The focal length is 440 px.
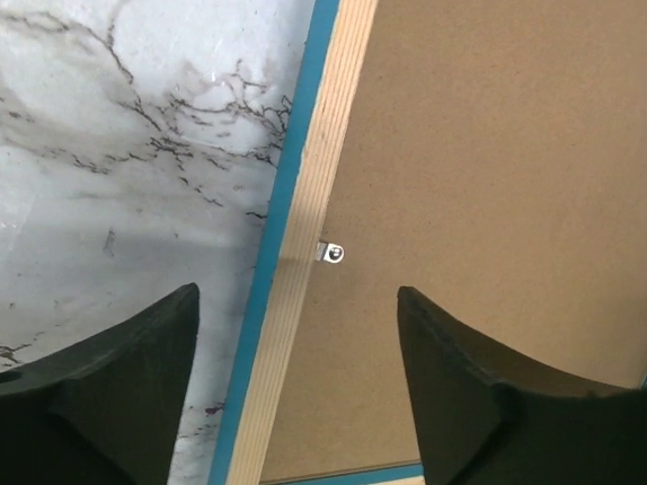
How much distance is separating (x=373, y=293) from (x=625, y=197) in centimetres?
16.8

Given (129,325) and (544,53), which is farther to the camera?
(544,53)

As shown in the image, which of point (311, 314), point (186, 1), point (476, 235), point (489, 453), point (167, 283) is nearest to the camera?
point (489, 453)

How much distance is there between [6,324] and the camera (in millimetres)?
148

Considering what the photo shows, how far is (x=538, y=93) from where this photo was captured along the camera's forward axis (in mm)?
202

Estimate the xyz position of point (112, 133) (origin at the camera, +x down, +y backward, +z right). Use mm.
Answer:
(-36, -144, -70)

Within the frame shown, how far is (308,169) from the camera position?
6.16 inches

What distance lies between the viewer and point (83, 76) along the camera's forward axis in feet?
0.447

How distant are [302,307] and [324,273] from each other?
0.66 inches

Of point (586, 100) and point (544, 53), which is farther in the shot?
point (586, 100)

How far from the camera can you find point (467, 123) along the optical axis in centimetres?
19.1

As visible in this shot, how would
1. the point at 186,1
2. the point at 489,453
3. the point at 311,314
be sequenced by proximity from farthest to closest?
the point at 311,314
the point at 186,1
the point at 489,453

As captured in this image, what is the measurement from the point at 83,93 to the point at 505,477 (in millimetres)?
150

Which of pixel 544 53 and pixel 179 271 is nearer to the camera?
pixel 179 271

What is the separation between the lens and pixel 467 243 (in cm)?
21.3

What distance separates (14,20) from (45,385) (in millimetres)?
114

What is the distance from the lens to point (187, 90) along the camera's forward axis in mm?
150

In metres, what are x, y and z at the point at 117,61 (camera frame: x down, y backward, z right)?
(-0.058, -0.139, -0.066)

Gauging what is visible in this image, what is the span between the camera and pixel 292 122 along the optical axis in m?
0.164

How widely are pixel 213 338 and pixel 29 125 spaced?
10.1 cm

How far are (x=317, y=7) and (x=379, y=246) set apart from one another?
0.317 ft

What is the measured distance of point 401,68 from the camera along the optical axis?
0.171 metres

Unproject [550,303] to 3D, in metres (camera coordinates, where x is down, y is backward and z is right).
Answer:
(0.036, -0.255, 0.131)
